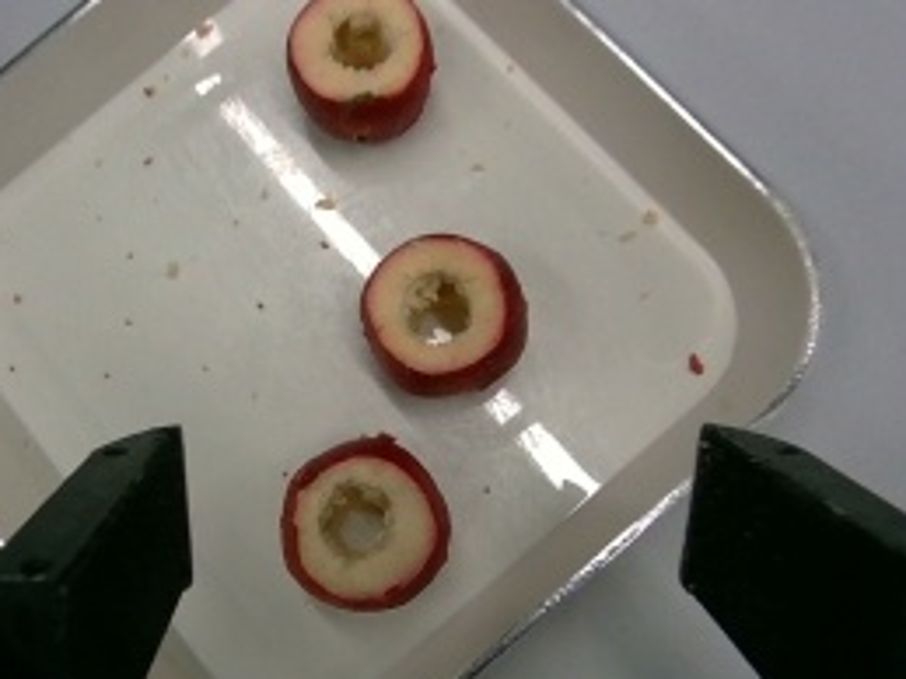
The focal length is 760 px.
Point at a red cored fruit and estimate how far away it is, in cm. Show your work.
Position in the image: (362, 523)
Opposite edges: (285, 546), (445, 506)
Size in pixels = sqrt((445 - 285)^2 + (546 - 506)^2) = 165 px
Actual size ≈ 2.9 cm
Distance from the camera = focal length * actual size / size in pixels = 760 * 2.9 / 165 = 13.4 cm
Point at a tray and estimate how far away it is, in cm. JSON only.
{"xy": [117, 243], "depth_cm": 16.4}
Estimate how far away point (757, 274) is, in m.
0.14
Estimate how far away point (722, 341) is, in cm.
14.9
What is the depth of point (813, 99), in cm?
15.8
